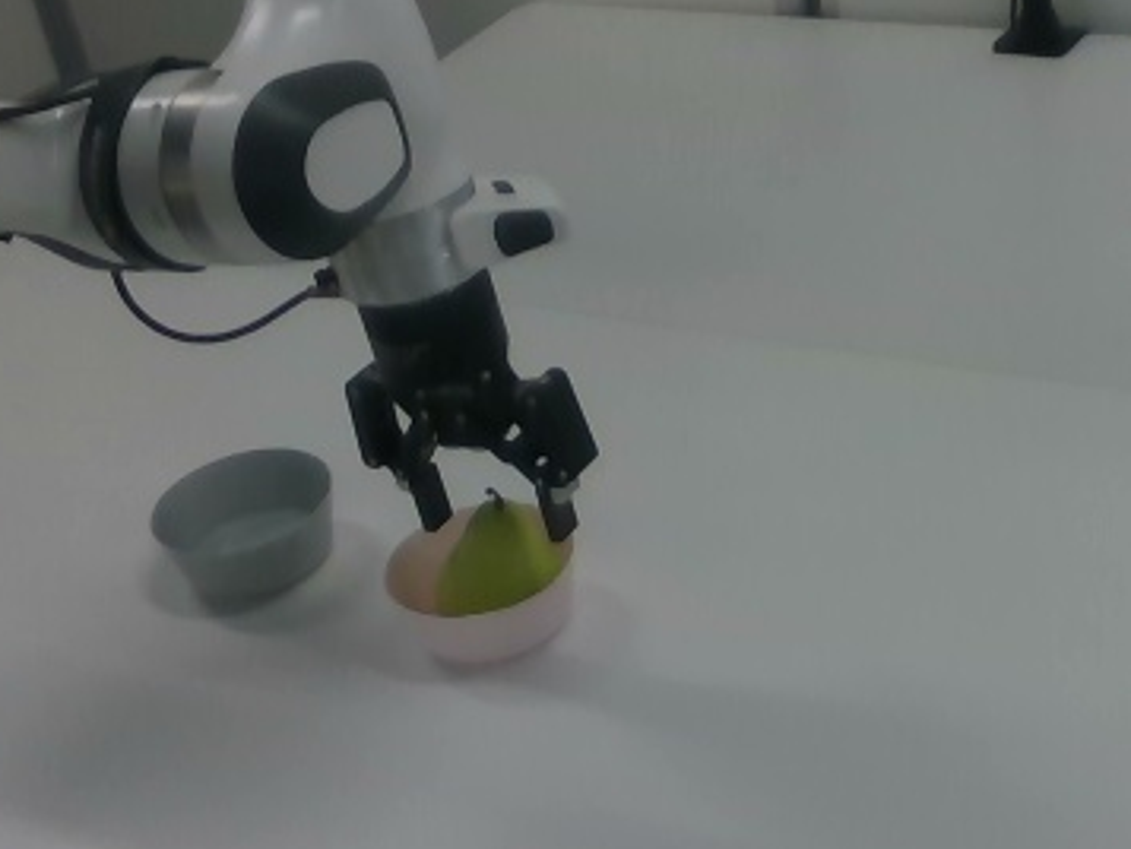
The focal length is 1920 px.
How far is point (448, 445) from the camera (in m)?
1.104
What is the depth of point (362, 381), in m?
1.113
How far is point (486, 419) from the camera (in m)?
1.079
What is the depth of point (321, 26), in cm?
93.9
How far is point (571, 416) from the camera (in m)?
1.072
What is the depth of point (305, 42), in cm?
93.1
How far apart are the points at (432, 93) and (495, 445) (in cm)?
20.1
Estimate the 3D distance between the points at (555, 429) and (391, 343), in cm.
10.0
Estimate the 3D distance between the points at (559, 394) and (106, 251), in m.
0.249
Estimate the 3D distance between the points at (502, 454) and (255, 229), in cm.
22.5
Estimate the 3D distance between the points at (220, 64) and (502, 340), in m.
0.223
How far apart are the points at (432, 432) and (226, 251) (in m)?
0.209
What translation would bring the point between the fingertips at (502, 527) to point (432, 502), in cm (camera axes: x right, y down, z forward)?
-4.3, -1.5, 1.1
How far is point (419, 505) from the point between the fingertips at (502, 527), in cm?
5.2
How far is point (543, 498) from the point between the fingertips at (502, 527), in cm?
5.7
